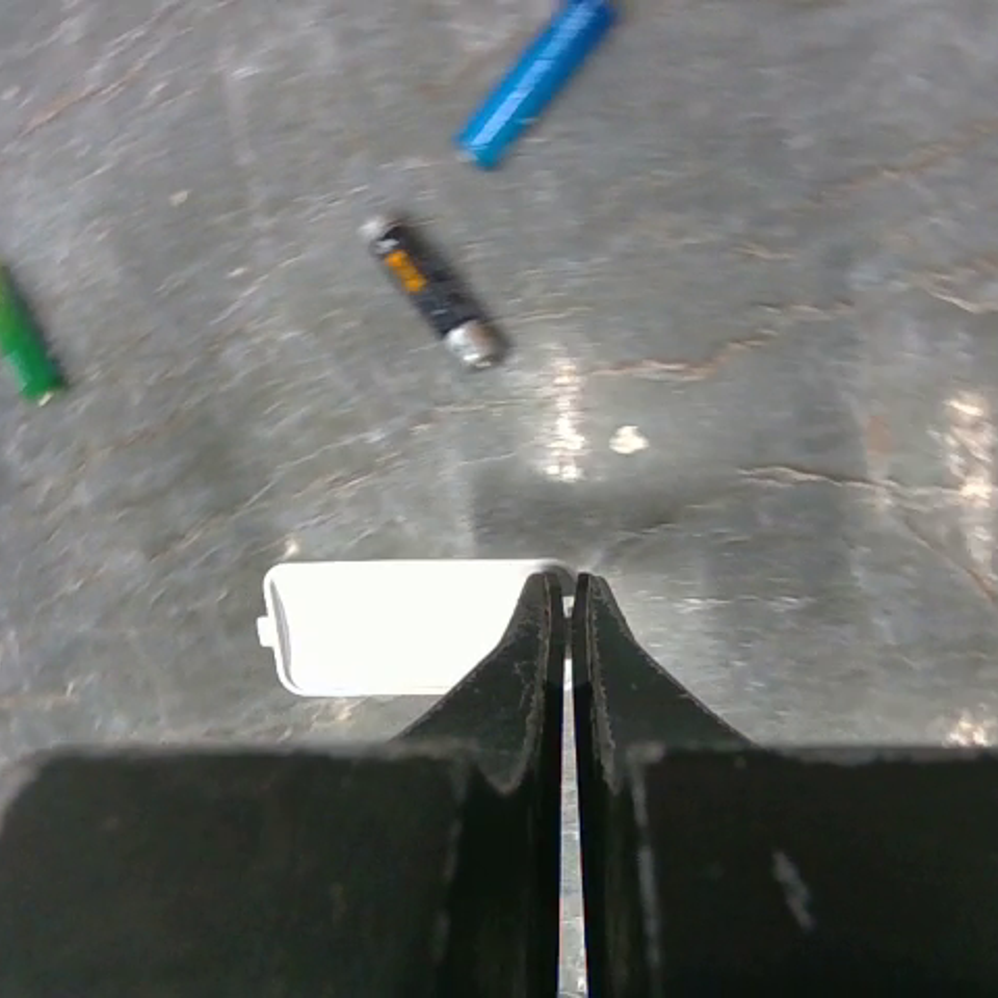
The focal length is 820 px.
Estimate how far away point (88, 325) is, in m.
0.229
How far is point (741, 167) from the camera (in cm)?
16.9
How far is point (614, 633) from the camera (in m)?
0.116
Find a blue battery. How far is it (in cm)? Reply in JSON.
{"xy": [576, 30], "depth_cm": 16.6}
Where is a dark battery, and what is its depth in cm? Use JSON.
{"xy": [414, 269], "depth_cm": 18.5}
